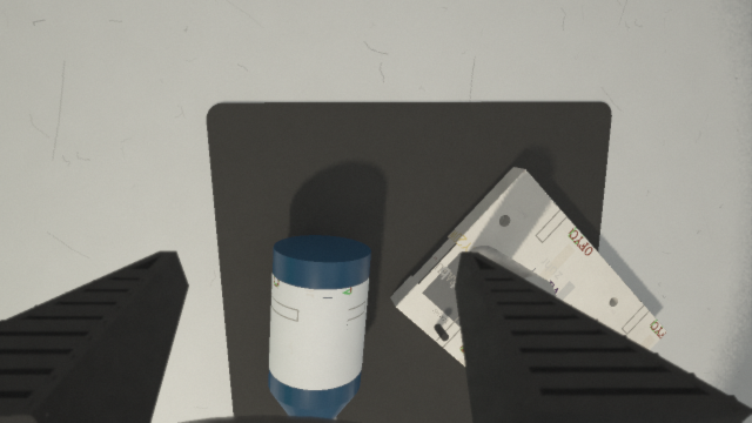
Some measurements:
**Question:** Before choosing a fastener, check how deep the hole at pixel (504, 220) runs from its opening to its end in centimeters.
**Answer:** 0.9

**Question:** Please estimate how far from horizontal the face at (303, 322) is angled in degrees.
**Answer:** 22

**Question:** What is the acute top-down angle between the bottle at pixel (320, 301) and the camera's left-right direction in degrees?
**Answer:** 85

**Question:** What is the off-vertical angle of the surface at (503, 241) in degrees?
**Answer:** 90

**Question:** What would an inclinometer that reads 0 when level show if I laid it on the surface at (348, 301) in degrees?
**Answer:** 28

